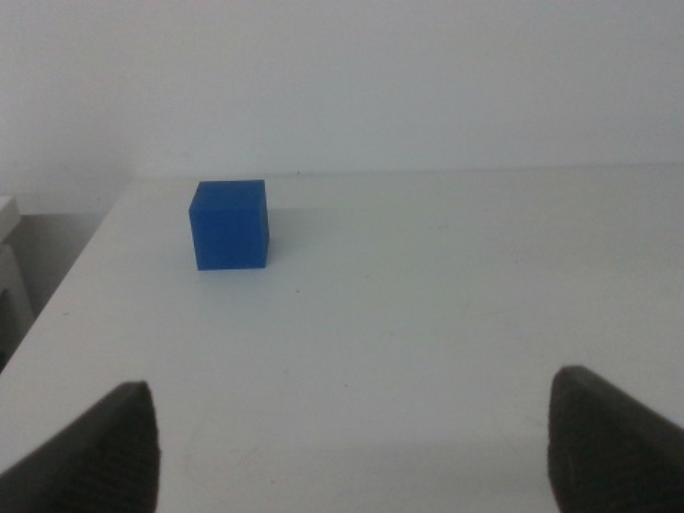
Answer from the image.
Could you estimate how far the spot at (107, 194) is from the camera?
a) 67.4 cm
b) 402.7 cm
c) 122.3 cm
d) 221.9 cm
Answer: a
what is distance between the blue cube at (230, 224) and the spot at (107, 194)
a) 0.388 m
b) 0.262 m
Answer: b
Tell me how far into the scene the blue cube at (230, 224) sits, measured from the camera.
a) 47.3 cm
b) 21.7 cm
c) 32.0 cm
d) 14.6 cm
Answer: a
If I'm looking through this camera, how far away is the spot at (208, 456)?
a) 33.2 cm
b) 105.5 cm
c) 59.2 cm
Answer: a
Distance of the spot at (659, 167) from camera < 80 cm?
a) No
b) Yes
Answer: b
